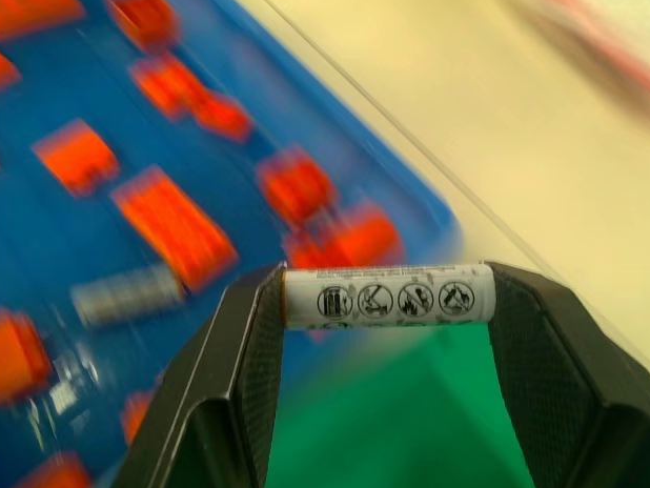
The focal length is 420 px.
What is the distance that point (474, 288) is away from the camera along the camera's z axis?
0.090 metres

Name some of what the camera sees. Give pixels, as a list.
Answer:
- green bin [409, 436]

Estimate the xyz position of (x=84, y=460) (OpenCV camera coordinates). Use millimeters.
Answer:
(-104, 94, 176)

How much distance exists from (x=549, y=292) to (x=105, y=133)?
0.877 ft

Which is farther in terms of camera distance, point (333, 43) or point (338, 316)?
point (333, 43)

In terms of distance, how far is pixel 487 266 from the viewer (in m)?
0.092

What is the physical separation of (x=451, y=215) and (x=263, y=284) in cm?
20.8

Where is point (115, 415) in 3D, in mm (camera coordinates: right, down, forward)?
(-96, 79, 186)

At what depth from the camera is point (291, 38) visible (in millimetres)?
323

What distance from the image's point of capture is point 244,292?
80mm

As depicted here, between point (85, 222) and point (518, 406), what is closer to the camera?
point (518, 406)

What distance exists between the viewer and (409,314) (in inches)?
3.56

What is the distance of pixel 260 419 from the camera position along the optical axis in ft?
0.225

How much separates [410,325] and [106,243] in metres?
0.192

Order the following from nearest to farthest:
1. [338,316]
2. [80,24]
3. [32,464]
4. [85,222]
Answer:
[338,316] < [32,464] < [85,222] < [80,24]

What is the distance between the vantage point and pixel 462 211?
27.1 centimetres

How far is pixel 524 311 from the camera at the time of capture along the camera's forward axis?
0.077m

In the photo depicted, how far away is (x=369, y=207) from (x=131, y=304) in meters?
0.143
